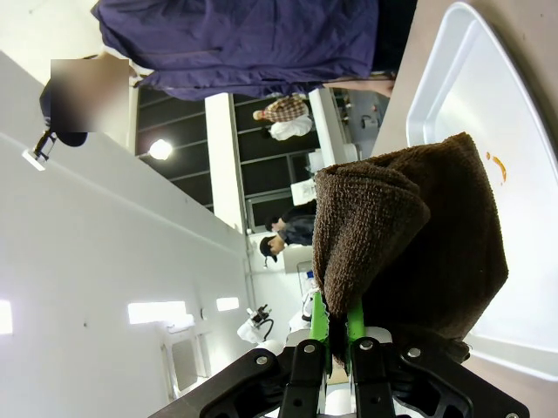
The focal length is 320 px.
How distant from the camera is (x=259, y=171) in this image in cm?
676.2

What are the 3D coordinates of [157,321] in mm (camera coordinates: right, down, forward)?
(-1098, 966, 2742)

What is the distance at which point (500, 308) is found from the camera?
0.288 m

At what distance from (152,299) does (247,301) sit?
3256 mm

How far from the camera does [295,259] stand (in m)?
6.264

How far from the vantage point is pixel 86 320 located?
6.028 ft

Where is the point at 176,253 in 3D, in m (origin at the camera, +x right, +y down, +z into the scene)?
(-1.103, 0.395, 3.454)

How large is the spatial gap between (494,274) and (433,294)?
0.113ft

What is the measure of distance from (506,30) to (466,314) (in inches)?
9.45

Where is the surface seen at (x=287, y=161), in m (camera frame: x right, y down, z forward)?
(0.269, -1.218, 6.685)

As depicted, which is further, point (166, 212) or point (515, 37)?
point (166, 212)

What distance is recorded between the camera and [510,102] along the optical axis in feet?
0.715

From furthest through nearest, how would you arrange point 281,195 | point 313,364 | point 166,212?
point 281,195 → point 166,212 → point 313,364

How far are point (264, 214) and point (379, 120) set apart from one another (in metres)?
4.571

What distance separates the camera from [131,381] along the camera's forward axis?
82.88 inches

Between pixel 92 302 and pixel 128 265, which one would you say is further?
pixel 128 265

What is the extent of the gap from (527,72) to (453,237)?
0.619ft

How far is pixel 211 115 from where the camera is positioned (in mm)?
6653

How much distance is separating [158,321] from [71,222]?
1323mm

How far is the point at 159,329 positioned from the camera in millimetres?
2734

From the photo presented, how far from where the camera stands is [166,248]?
3.246m

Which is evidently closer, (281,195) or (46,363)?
(46,363)

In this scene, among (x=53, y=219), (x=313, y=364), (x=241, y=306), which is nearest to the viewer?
(x=313, y=364)
